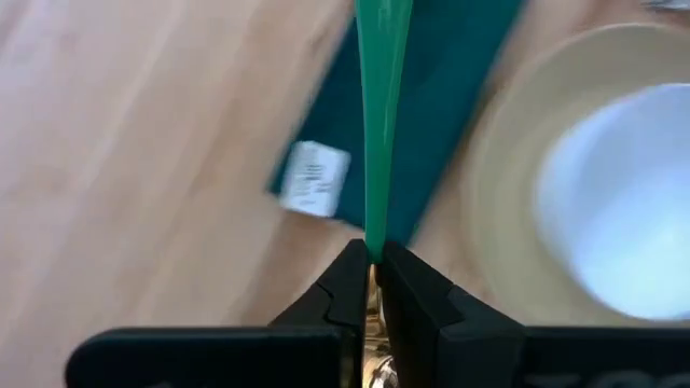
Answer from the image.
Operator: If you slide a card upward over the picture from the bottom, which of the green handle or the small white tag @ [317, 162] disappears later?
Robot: the green handle
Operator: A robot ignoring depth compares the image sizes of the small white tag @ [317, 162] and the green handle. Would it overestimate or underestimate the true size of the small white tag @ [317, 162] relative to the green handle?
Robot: underestimate
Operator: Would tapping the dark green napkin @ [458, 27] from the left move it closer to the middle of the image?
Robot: no
